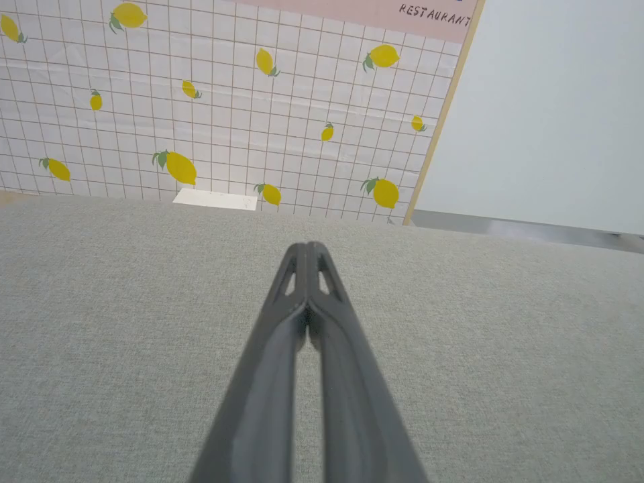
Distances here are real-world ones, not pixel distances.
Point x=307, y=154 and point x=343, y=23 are 31.4 cm apart.
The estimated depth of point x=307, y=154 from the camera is 87.4 cm.
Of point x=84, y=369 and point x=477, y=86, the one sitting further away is point x=477, y=86.
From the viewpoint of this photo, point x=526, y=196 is 119.4 cm away.
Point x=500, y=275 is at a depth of 39.3 cm.
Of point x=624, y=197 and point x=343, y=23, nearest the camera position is point x=343, y=23.
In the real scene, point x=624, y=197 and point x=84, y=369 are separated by 165.4 cm, point to point.
